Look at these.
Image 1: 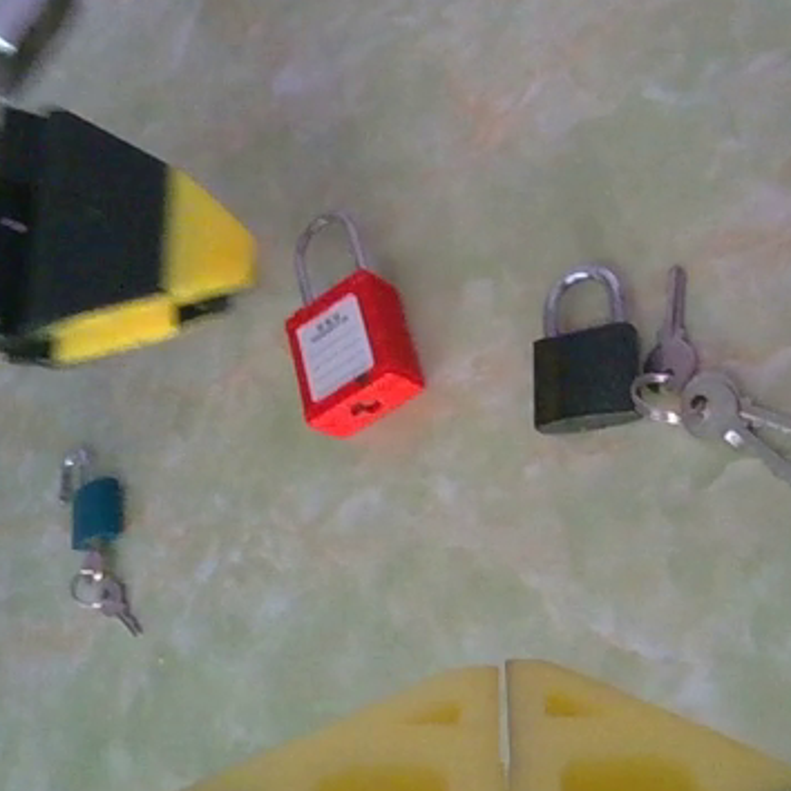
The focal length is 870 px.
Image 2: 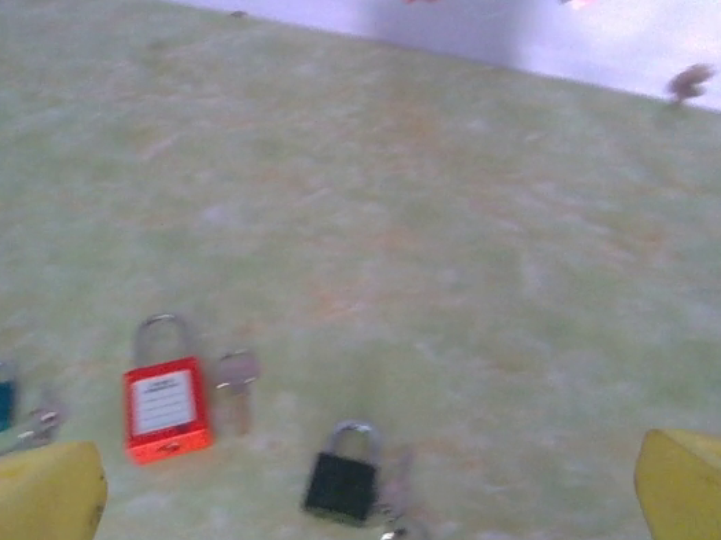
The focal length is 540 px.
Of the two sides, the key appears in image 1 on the right.
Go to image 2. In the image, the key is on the left.
